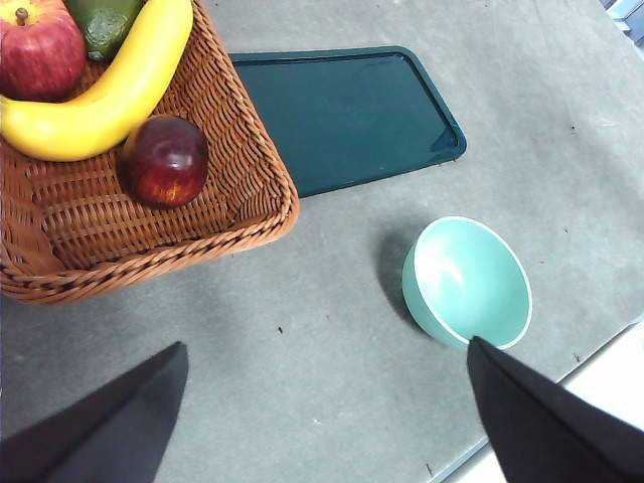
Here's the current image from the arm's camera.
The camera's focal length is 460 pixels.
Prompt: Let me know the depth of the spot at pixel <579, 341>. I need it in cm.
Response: I'd say 48.8 cm.

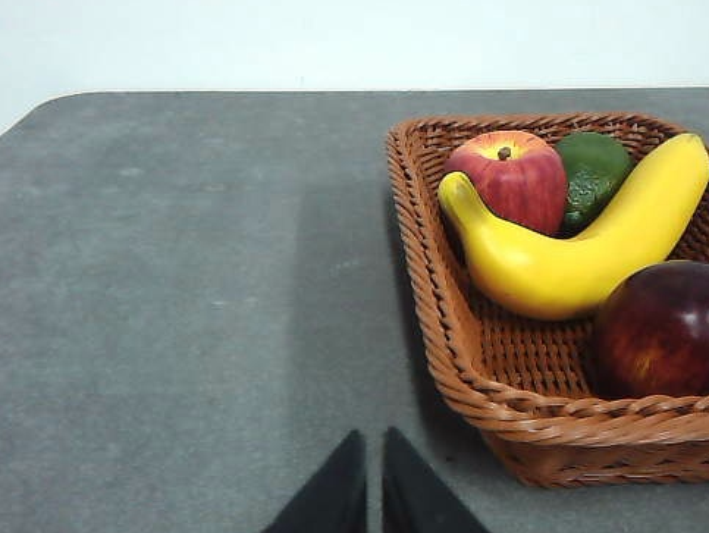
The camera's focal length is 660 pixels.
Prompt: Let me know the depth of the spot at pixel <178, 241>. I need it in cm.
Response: I'd say 42.8 cm.

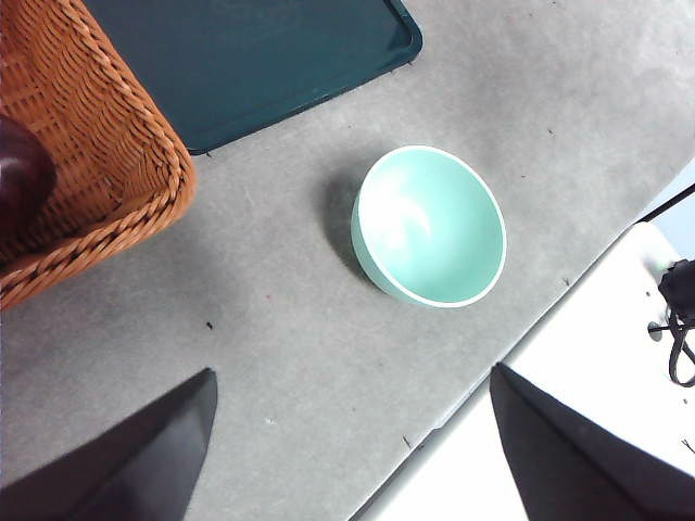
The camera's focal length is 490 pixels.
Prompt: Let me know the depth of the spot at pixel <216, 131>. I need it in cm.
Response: I'd say 35.3 cm.

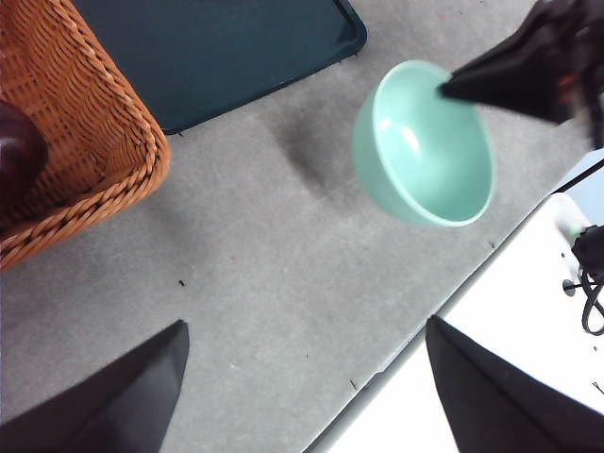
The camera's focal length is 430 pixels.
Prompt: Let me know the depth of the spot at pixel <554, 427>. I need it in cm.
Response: I'd say 7.0 cm.

